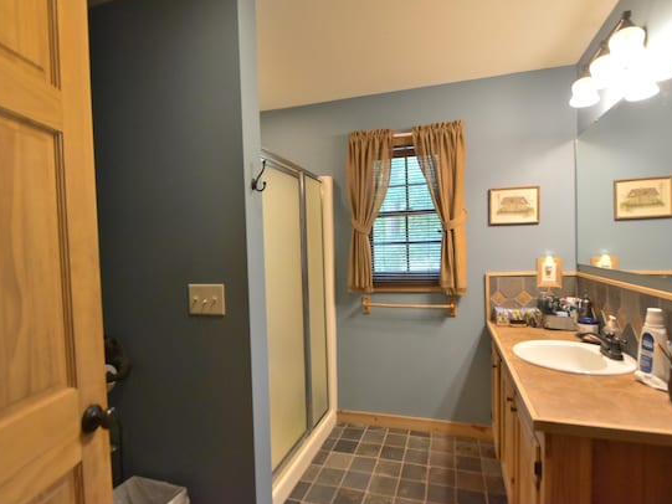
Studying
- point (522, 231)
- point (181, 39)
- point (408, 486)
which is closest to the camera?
point (181, 39)

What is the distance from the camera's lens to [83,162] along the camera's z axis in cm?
83

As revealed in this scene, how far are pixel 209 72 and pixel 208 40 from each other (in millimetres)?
123

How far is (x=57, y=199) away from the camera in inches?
30.0

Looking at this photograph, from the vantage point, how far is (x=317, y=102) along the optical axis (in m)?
2.47

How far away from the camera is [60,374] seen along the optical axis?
755 mm

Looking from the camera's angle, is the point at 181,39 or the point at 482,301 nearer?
the point at 181,39

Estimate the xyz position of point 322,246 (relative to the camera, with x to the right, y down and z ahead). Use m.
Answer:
(-0.09, -0.04, 2.38)

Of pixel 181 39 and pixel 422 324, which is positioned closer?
pixel 181 39

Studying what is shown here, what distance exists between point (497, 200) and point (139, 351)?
2.23 metres

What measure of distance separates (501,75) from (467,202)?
2.89ft

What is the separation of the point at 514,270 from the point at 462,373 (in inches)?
32.4

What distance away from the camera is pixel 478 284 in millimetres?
2150

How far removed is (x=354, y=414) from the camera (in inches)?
95.6

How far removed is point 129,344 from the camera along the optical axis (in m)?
1.40

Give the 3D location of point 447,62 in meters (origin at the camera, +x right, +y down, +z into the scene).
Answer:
(0.71, -1.19, 1.95)

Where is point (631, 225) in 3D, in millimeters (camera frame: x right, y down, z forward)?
(1413, -126, 1410)

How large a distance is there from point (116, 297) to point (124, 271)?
0.13 meters

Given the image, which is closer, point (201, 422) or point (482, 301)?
point (201, 422)

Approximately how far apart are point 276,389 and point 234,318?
72 cm

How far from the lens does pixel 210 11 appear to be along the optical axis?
1223 millimetres

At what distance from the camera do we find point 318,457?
2.06 meters

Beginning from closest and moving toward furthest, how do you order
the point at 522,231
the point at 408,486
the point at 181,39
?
the point at 181,39
the point at 408,486
the point at 522,231
